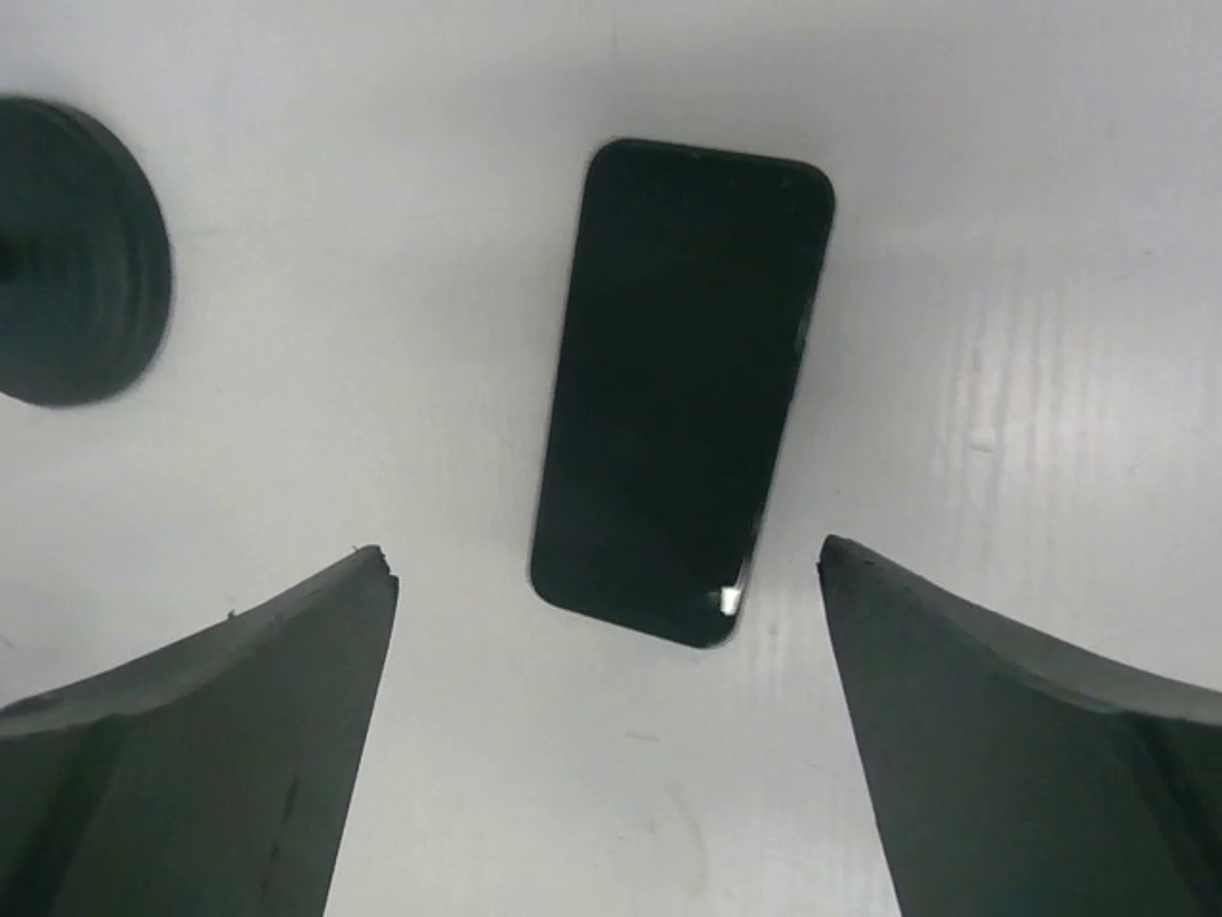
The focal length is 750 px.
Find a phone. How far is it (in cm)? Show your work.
Pixel: (697, 258)
Endpoints: (623, 626), (718, 152)
Apparent size = sqrt((718 - 623)^2 + (626 - 152)^2) = 483 px
Physical size ≈ 14.6 cm
Depth = focal length * physical size / apparent size = 750 * 14.6 / 483 = 22.7 cm
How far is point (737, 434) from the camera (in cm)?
21.9
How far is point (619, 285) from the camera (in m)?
0.219
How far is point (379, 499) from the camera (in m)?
0.266
